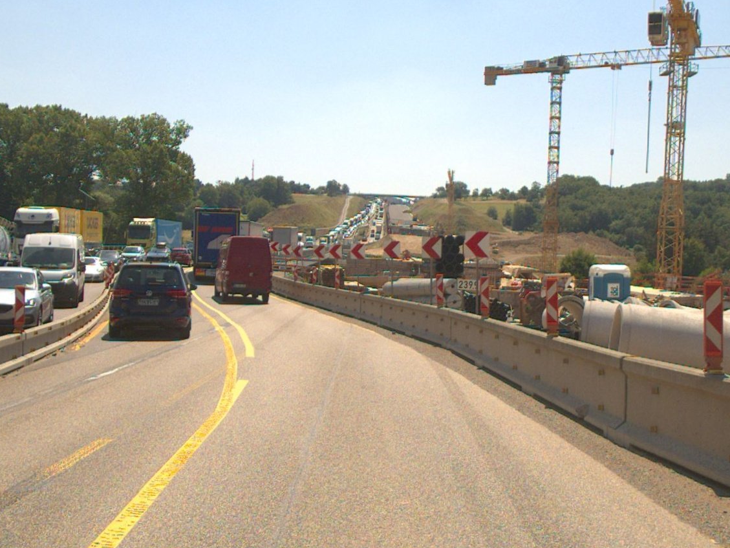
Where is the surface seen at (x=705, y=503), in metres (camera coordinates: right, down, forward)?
(2.36, 1.52, 7.21)

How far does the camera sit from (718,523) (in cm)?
660

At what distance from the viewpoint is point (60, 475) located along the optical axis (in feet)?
25.8

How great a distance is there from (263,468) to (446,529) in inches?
97.0

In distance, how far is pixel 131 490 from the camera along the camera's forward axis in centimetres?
749

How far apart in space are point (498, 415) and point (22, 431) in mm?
5098

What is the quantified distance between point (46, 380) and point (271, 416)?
4.57m

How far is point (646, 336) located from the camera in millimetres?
15904

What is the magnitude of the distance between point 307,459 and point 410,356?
439 inches

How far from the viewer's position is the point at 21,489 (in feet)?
24.3

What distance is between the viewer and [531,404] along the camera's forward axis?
1261 centimetres

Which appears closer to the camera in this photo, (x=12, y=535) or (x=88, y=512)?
(x=12, y=535)

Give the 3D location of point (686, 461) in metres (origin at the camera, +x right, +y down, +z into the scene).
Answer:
(2.61, 1.45, 8.44)

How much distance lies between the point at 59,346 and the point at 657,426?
13121 mm

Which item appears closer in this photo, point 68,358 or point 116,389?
point 116,389

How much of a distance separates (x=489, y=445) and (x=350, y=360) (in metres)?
8.98

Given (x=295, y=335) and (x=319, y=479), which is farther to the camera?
(x=295, y=335)

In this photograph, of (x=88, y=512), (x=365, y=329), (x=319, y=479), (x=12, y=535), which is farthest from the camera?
(x=365, y=329)

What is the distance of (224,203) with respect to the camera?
196ft

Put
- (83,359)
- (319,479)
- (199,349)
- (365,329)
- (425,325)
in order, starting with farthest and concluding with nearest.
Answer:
(365,329), (425,325), (199,349), (83,359), (319,479)

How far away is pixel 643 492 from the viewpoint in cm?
763

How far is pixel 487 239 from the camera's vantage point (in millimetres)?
21241

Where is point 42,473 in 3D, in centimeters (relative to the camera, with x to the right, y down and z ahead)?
(-244, 144, 792)
